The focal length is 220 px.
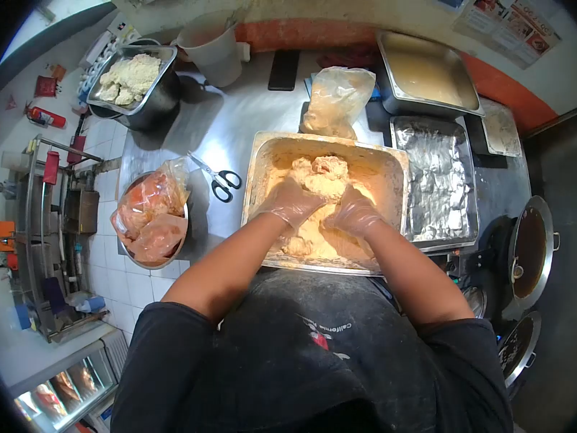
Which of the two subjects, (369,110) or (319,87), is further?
(369,110)

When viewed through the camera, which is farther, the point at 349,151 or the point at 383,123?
the point at 383,123

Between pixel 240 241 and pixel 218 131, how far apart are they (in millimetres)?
390

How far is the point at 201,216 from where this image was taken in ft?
1.851

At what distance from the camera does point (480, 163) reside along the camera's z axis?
72.7 centimetres

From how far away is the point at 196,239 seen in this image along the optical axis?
0.564m

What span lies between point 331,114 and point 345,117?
37 millimetres

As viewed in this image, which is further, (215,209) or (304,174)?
(215,209)

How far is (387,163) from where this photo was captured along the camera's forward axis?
0.439 meters

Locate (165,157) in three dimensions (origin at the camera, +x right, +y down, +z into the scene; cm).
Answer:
(-37.3, -17.6, 57.5)

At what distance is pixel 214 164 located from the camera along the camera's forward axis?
57.1 centimetres

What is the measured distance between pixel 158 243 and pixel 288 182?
1.151 feet

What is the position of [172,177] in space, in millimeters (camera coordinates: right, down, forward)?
(-285, -96, 480)

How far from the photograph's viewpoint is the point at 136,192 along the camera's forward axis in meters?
0.451

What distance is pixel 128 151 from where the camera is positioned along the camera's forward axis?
1.923 ft

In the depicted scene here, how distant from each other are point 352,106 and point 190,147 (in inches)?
17.93

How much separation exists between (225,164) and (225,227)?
0.166 metres

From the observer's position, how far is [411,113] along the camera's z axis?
1.730 feet

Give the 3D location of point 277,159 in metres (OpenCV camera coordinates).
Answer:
(-0.026, -0.136, 0.515)

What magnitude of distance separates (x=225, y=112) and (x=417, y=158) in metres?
0.579

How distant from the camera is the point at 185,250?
56.8 cm
